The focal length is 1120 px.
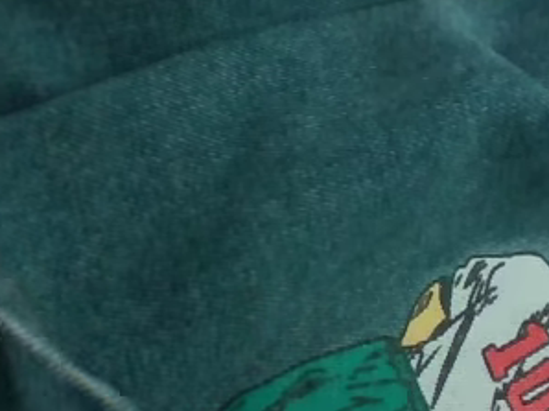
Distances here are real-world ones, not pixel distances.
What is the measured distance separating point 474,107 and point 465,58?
0.01m

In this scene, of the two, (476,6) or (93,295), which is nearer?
(93,295)

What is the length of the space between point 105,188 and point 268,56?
48 millimetres

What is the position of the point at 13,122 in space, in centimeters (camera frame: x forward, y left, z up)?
(20.2, 4.7, 1.5)

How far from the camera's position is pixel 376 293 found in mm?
236

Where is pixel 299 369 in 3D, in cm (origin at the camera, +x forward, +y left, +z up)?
(22.1, -0.5, -3.2)

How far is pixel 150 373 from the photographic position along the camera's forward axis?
0.20 metres

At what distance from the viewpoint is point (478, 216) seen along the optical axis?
0.25 m

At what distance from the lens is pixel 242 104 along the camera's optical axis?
22.6cm

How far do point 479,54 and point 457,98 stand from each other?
0.039 ft

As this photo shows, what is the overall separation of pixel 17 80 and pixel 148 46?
2.9cm

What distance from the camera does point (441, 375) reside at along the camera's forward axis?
24.2 centimetres

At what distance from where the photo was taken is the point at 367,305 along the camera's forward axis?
0.23 m

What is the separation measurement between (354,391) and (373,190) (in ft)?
0.14

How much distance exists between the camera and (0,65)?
21.3 centimetres

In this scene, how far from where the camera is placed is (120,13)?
226mm

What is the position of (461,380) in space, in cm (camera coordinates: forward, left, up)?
(24.4, -4.1, -3.8)

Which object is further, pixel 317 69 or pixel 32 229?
pixel 317 69

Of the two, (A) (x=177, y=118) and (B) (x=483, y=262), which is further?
(B) (x=483, y=262)

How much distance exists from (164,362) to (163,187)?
0.110 ft

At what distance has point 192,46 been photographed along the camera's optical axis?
0.23 metres
